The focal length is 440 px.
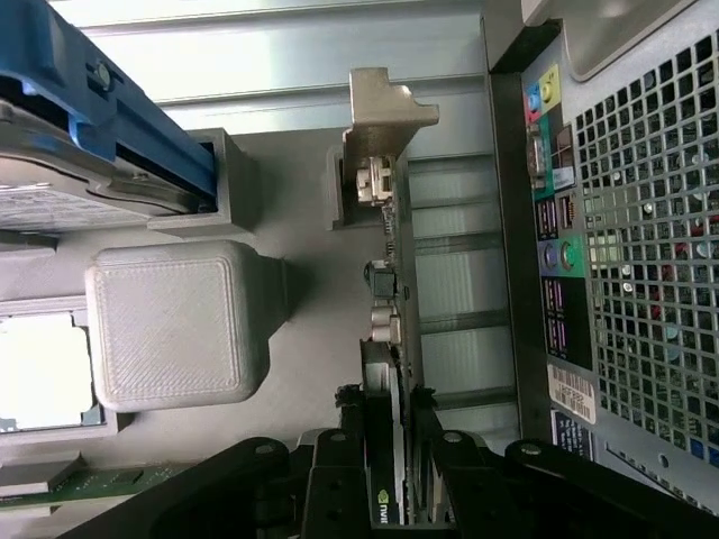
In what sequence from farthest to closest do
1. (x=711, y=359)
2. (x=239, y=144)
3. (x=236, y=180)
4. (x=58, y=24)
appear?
1. (x=239, y=144)
2. (x=236, y=180)
3. (x=711, y=359)
4. (x=58, y=24)

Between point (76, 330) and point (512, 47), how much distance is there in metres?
0.226

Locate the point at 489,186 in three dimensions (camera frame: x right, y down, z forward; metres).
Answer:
(0.066, -0.044, 0.223)

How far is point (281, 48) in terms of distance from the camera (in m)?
0.218

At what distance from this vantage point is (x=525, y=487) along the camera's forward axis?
0.313 ft

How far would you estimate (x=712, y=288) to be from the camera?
113 mm

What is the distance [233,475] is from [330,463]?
0.066 feet

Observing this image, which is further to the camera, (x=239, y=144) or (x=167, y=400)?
(x=239, y=144)

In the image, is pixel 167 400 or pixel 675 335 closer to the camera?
pixel 167 400

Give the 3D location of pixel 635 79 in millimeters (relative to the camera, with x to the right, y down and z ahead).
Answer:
(85, -60, 134)

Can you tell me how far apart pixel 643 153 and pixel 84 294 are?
0.231 meters

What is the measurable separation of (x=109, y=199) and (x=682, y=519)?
157mm

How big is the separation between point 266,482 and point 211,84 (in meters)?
0.193

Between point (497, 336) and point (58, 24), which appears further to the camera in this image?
point (497, 336)

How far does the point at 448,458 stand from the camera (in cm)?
9.7

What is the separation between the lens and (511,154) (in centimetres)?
20.6

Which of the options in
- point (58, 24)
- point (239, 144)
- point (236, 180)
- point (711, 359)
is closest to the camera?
point (58, 24)

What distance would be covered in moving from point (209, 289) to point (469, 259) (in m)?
0.170

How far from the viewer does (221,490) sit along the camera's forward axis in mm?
86

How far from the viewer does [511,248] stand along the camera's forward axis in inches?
8.15

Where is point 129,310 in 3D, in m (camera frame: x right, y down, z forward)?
(-0.038, 0.006, 0.074)

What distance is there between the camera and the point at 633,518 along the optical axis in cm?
7.7

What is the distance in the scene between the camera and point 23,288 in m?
0.208
